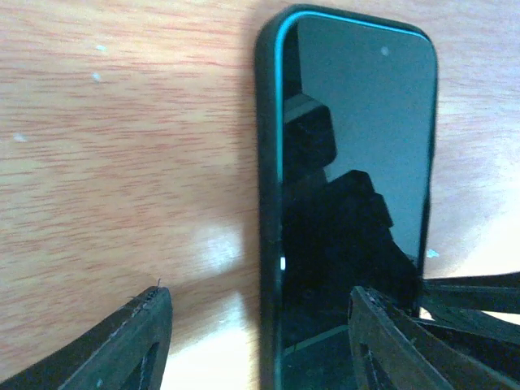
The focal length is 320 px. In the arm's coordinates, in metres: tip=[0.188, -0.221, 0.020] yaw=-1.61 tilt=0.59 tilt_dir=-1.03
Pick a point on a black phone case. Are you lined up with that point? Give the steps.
Black phone case: pixel (270, 142)
Going straight down, the gripper lands at: (238, 285)
Error right in the picture ~ 0.006 m
Error up in the picture ~ 0.049 m
Picture right, in the arm's axes = (cos(yaw), sin(yaw)) = (cos(-1.61), sin(-1.61)) = (-0.039, -0.999)
Picture up, in the arm's axes = (-sin(yaw), cos(yaw)) = (0.999, -0.039)
Move = error right * picture right + error up * picture up = 0.006 * (-0.039, -0.999) + 0.049 * (0.999, -0.039) = (0.049, -0.008) m
Goal = tip + move = (0.188, -0.221) + (0.049, -0.008) = (0.237, -0.229) m
Distance to move = sqrt(0.049**2 + (-0.008)**2) = 0.050 m
Lined up (within 0.02 m)? 0.050 >= 0.02, so no
